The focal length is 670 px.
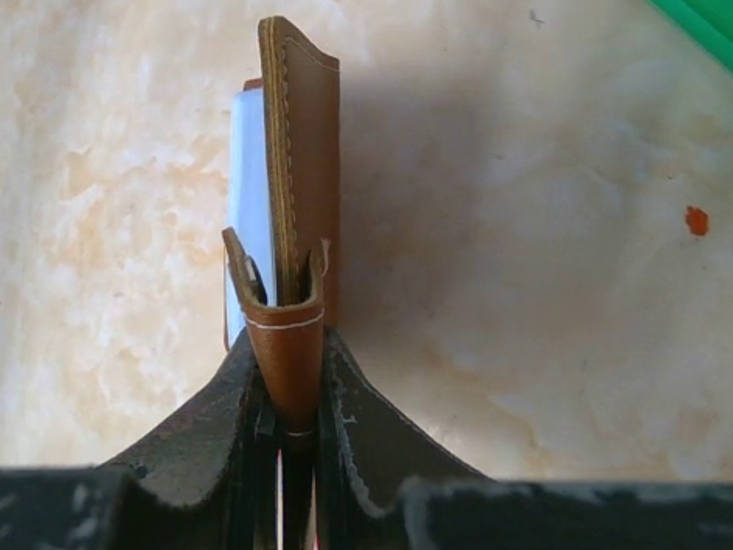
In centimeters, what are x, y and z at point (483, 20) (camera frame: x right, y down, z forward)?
(3.5, -7.7, 20.4)

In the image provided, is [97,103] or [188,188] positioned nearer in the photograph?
[188,188]

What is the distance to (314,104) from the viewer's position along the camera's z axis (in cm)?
12.7

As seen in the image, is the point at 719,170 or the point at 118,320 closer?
the point at 719,170

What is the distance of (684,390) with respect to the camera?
0.16m

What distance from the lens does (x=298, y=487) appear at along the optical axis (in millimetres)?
121

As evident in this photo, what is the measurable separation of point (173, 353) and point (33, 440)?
0.15 metres

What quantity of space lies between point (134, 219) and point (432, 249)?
18.2cm

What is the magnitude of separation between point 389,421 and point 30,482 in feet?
0.21

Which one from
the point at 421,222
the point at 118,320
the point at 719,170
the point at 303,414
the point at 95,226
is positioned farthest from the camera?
the point at 95,226

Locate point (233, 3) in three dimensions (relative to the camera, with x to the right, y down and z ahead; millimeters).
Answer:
(-59, -120, 290)

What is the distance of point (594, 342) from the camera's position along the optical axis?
6.81 inches

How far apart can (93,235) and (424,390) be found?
22.9 cm

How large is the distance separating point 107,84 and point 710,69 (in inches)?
12.09

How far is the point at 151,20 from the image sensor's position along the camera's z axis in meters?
0.34

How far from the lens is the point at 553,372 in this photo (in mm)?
180

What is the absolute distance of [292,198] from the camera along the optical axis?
11.2cm

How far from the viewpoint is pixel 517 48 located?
0.20m

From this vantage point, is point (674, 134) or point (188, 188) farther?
point (188, 188)

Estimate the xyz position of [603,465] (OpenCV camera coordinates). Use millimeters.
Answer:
(57, 46, 169)

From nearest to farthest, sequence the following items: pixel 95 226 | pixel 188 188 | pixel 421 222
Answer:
1. pixel 421 222
2. pixel 188 188
3. pixel 95 226

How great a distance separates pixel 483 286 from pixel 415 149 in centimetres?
5.1

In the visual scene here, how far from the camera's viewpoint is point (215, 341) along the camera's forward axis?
0.27 m
